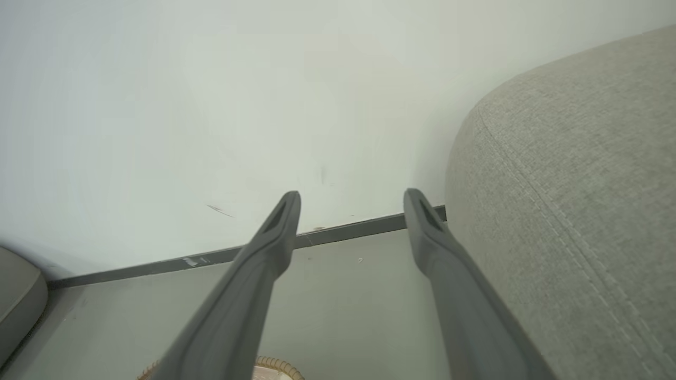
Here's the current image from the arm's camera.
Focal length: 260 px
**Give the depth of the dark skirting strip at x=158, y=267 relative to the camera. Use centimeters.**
74.9 centimeters

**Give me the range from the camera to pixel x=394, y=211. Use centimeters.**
55.8 centimeters

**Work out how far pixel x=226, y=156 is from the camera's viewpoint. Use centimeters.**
47.2 centimeters

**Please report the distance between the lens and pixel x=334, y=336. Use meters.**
0.466 meters

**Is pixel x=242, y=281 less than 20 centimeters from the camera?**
Yes

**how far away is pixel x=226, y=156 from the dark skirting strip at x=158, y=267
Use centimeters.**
51.2 centimeters

